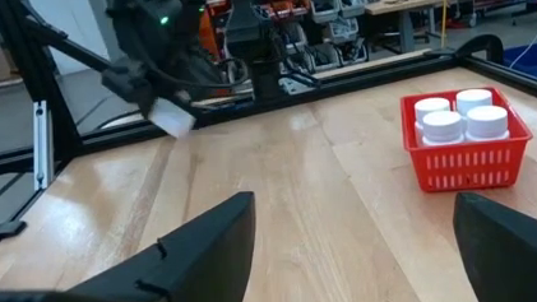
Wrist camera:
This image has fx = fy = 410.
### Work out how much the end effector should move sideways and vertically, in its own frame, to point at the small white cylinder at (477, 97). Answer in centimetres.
It's 16.1 centimeters to the right and 5.6 centimeters down.

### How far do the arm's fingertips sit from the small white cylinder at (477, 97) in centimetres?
36.4 centimeters in a straight line.

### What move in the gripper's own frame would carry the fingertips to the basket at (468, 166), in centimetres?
In the end effector's own frame, reaching the basket at (468, 166) takes a move of 13.8 centimeters to the right, 10.8 centimeters down and 26.3 centimeters forward.

